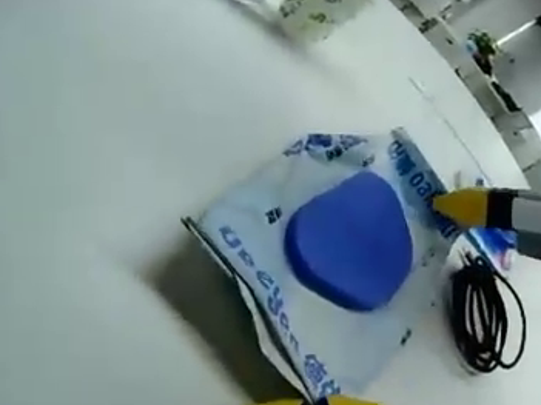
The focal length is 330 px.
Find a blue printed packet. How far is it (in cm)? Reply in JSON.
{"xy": [336, 348], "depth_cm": 14.7}
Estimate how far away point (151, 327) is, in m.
0.108
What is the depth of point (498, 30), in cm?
410.4
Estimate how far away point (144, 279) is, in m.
0.113
